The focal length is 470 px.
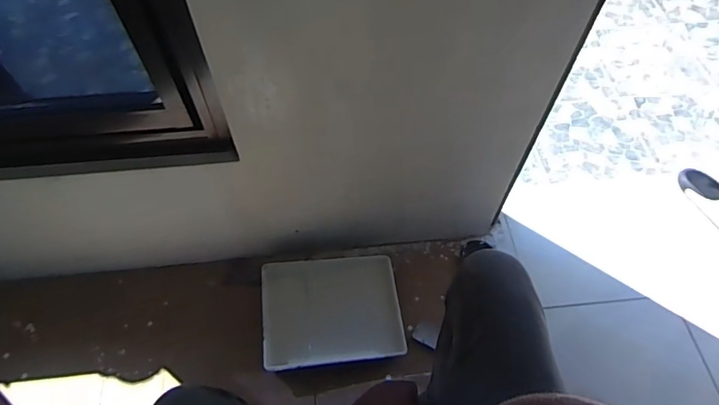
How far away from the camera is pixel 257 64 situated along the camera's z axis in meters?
0.794

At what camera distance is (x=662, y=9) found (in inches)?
81.96

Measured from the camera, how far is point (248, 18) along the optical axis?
2.372 feet

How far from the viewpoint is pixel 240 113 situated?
0.867 metres

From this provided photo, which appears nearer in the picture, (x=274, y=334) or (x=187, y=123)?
(x=187, y=123)

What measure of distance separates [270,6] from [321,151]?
0.358m

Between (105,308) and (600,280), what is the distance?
140.5 centimetres

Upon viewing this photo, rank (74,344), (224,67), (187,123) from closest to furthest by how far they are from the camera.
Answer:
(224,67)
(187,123)
(74,344)

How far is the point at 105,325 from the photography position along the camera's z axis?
4.181ft

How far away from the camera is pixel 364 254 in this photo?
1367mm

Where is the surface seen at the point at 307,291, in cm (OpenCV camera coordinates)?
(-14.3, 24.6, 129.2)

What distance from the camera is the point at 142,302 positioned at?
1.313 m

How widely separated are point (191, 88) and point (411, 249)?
2.526 ft

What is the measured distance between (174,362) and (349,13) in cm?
98.0

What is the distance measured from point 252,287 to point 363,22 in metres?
0.900

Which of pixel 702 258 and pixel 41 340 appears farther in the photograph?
pixel 702 258

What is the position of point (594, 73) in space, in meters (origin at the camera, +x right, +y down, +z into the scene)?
(0.942, -0.516, 1.883)

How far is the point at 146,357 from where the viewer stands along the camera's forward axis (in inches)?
48.39

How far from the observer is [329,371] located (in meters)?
1.210

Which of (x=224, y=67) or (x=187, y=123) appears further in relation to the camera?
(x=187, y=123)

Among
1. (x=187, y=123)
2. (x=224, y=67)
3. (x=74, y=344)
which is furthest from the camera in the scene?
(x=74, y=344)

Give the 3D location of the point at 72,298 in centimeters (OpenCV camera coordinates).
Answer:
(-78.8, 26.3, 128.8)

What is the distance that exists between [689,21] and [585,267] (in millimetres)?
1409
